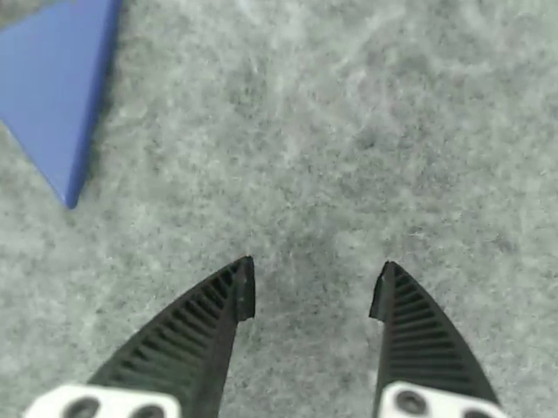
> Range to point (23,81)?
about 10.7 cm
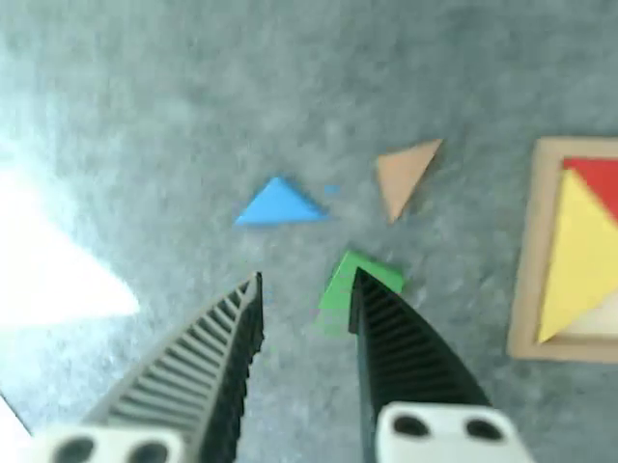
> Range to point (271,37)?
about 20.8 cm
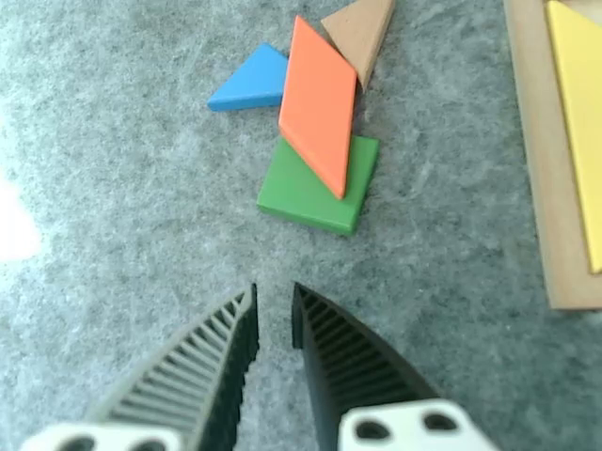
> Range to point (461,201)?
about 13.6 cm
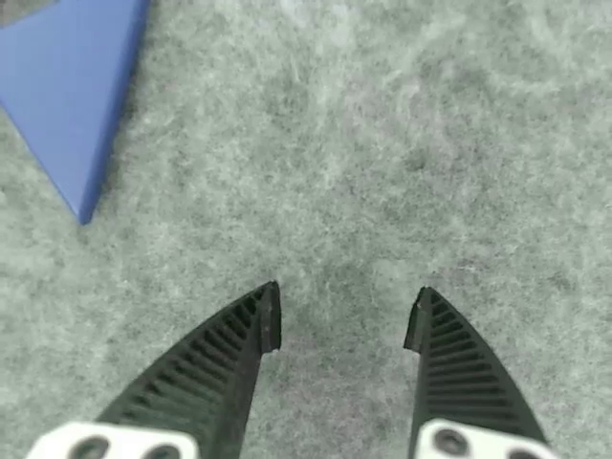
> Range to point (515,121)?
about 13.6 cm
